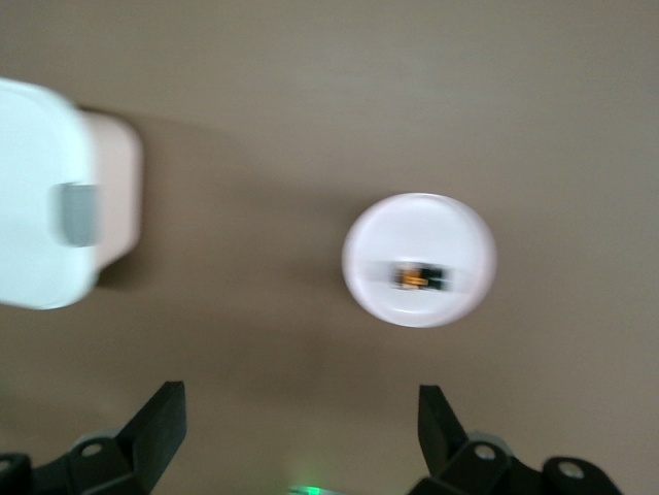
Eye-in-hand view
(1) Please report the left/right offset of the switch located at (416, 275) from the gripper.
Solution: right: 0.123 meters
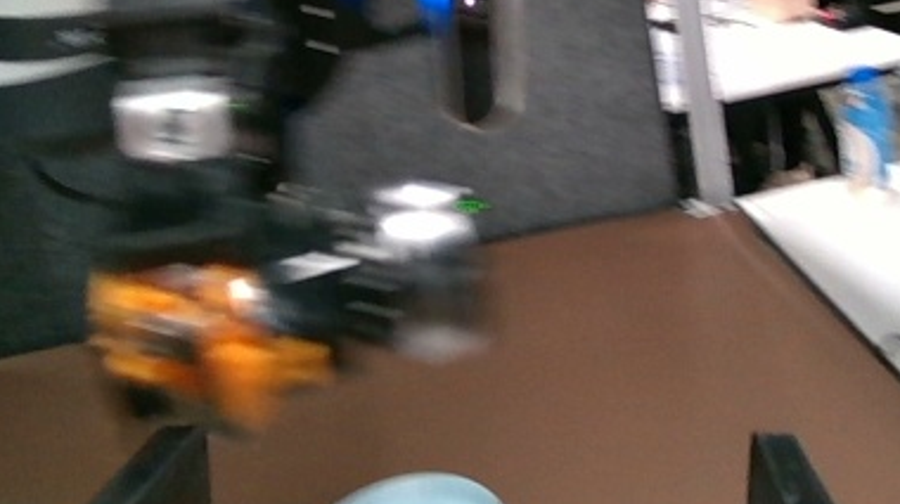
(2) Please report the left/right offset of the switch located at (214, 339) from the gripper.
Solution: left: 0.056 meters
